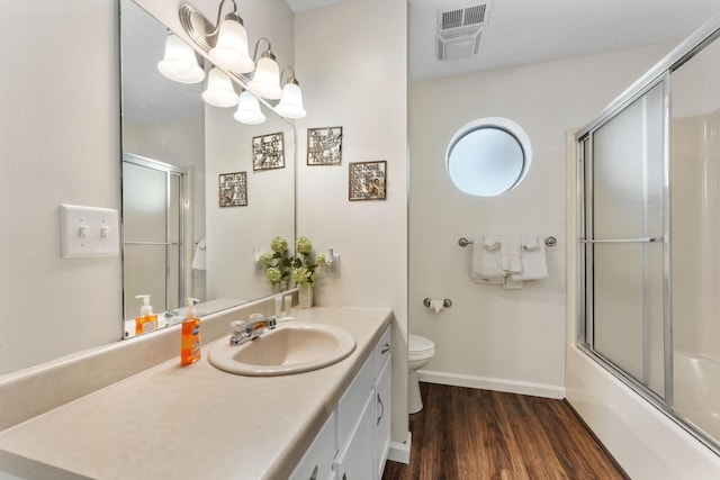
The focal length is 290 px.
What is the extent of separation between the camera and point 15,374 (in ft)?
1.86

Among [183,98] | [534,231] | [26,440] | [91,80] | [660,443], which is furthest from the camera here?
[534,231]

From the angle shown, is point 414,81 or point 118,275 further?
point 414,81

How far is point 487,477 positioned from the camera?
139cm

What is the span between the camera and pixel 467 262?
7.46ft

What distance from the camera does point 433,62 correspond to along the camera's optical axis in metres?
2.15

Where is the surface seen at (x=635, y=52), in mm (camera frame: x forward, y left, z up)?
(1988, -1886, 1288)

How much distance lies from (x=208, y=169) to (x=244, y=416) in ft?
2.99

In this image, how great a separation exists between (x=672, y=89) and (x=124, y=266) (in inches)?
91.7

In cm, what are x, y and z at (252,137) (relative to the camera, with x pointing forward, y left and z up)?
(137, 51, 48)

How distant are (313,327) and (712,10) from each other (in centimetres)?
279

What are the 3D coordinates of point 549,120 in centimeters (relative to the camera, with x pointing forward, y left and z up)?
(212, -138, 87)

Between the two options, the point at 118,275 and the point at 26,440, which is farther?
the point at 118,275

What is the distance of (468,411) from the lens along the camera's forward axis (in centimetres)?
193

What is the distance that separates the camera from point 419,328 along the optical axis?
2389 millimetres

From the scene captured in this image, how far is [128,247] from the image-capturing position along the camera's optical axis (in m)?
0.81

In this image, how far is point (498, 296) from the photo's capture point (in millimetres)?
2215

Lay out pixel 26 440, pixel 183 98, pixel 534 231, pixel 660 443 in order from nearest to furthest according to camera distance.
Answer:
pixel 26 440 → pixel 183 98 → pixel 660 443 → pixel 534 231

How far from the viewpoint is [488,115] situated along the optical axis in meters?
2.25

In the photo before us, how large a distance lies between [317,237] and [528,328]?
1.72m

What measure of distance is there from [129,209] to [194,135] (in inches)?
14.8

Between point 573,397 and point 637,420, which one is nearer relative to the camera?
point 637,420

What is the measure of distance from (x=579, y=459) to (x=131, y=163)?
2.36 metres
